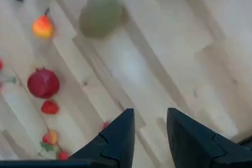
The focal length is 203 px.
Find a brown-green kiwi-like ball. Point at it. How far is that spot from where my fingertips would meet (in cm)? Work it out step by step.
Where the fingertips would meet: at (154, 119), depth ≈ 10.9 cm
Brown-green kiwi-like ball: at (100, 15), depth ≈ 27.3 cm
Forward = object depth - fingertip depth = 27.3 - 10.9 = 16.4 cm
Right of the fingertips ≈ -5.7 cm
Down from the fingertips ≈ -11.3 cm
Straight-line distance = √(forward² + right² + down²) = √(16.4² + (-5.7)² + (-11.3)²) = 20.7 cm
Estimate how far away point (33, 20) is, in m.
0.334
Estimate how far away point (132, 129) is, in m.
0.086
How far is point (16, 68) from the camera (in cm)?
34.7
